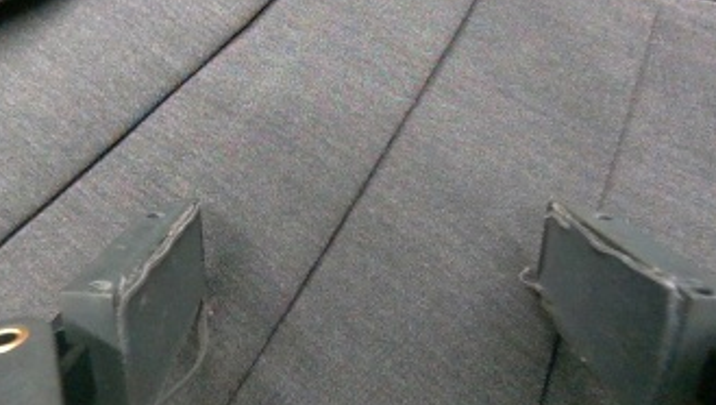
Depth estimate for the pleats near x=360, y=79, please. Answer in centimeters. Just the number.
Answer: 13.3
Pixel x=353, y=358 nearer to the lens than pixel x=216, y=116? (Y/N)
Answer: Y
From where this photo was taken, how far away is pixel x=279, y=199 in centimeters? Just the number.
Answer: 11.5
Which is at a greater distance from the camera, pixel x=151, y=188 or pixel x=451, y=40?
Answer: pixel x=451, y=40
Is pixel x=562, y=388 in excess of 3.9 cm from the lens? (Y/N)
Answer: Y
